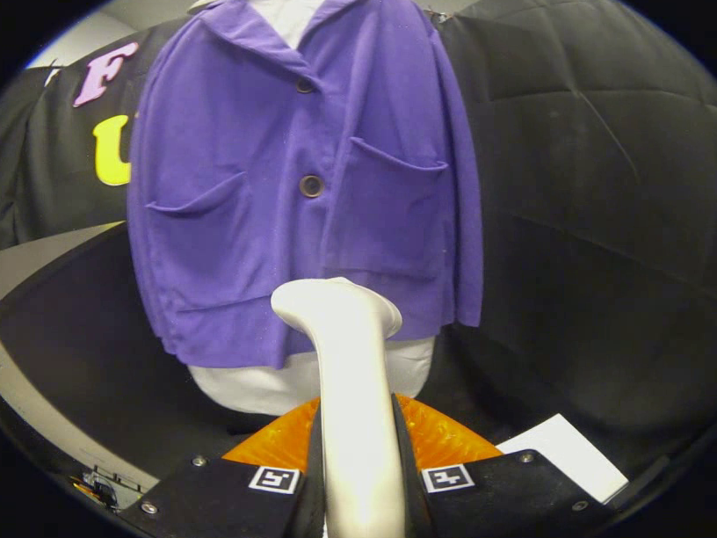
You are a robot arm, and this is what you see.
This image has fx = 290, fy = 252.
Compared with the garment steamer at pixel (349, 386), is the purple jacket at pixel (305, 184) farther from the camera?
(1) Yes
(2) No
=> (1) Yes
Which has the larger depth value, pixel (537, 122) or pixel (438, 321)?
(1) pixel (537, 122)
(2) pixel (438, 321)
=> (1) pixel (537, 122)
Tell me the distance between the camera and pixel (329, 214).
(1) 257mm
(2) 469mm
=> (1) 257mm
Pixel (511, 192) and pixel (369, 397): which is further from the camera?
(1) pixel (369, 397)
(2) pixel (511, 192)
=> (2) pixel (511, 192)
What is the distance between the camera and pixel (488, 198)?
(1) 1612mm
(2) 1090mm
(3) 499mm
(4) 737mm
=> (4) 737mm
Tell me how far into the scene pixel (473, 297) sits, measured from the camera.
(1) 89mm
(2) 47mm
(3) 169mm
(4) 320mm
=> (4) 320mm
